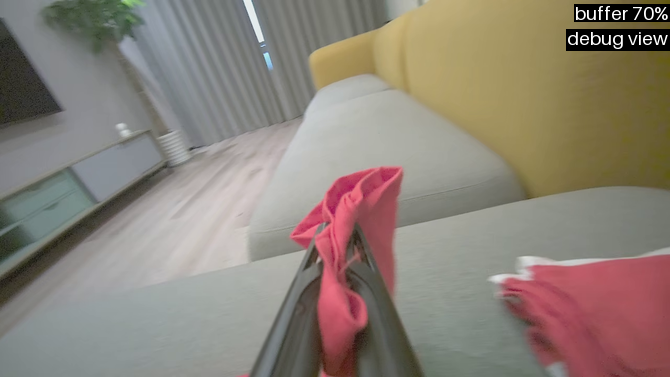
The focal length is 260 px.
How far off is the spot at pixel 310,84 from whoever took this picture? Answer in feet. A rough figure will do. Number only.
11
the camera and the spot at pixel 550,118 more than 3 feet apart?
No
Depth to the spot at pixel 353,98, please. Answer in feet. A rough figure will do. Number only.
5
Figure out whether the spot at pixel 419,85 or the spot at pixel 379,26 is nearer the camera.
spot at pixel 419,85
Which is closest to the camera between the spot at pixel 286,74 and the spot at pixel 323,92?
spot at pixel 323,92
